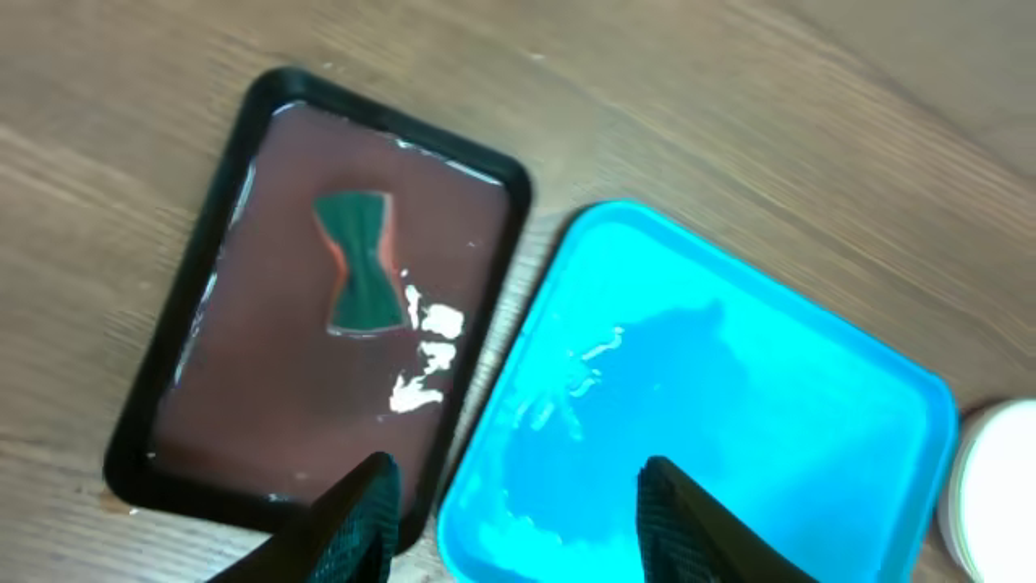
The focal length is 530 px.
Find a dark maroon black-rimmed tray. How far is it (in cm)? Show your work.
Location: (243, 389)
Endpoints: (252, 528), (413, 118)
Apparent size = sqrt((413 - 252)^2 + (528 - 118)^2) = 440 px
Physical size: about 29.2 cm
Depth = focal length * physical size / apparent size = 530 * 29.2 / 440 = 35.2 cm
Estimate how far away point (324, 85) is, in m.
0.349
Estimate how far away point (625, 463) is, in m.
0.407
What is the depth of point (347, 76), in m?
0.362
